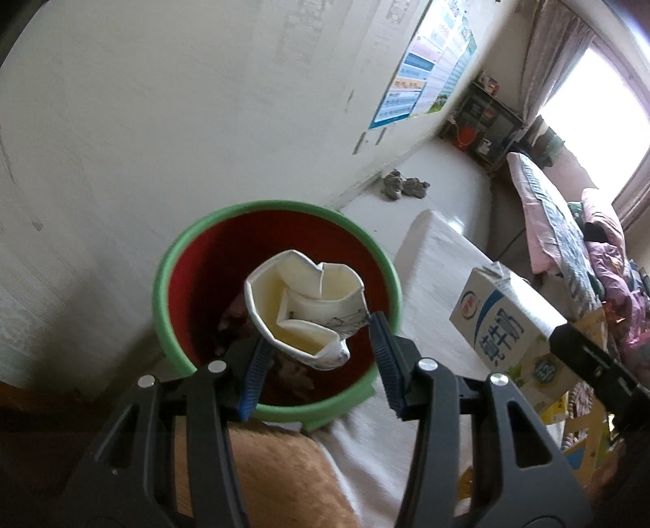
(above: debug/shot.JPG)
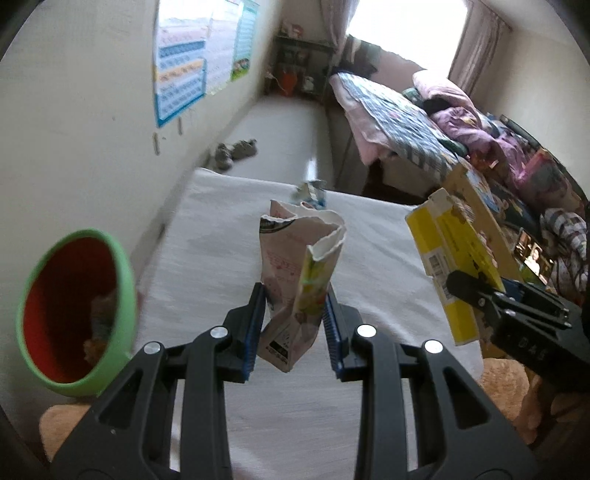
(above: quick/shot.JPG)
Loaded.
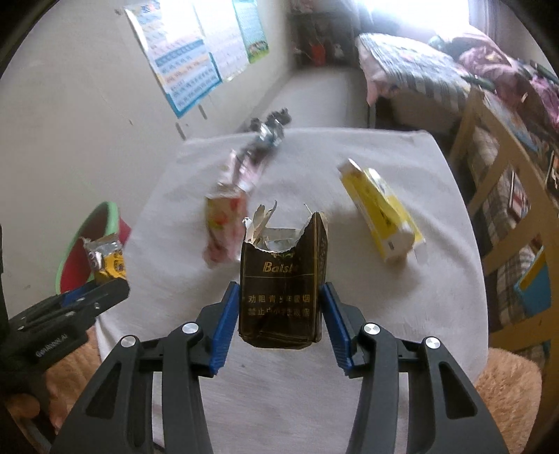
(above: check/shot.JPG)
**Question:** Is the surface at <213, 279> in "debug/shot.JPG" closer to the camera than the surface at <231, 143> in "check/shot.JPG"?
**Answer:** yep

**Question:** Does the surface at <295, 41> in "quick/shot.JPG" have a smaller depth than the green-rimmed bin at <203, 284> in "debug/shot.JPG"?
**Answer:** nope

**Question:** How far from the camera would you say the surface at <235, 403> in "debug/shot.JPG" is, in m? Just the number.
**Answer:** 0.063

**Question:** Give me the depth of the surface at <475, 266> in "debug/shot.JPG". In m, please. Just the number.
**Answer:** 0.386

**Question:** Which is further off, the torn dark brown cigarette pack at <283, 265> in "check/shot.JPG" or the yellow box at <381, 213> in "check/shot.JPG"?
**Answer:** yellow box

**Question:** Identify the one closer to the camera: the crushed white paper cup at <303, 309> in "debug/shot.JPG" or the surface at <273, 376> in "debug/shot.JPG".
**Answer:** crushed white paper cup at <303, 309> in "debug/shot.JPG"

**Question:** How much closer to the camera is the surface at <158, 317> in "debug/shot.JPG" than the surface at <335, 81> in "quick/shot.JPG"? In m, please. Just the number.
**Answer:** 1.501

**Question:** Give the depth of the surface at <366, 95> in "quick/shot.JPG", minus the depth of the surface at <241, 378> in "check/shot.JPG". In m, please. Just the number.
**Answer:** 0.932

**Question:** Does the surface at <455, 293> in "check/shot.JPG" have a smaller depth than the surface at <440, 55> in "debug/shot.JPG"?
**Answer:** yep

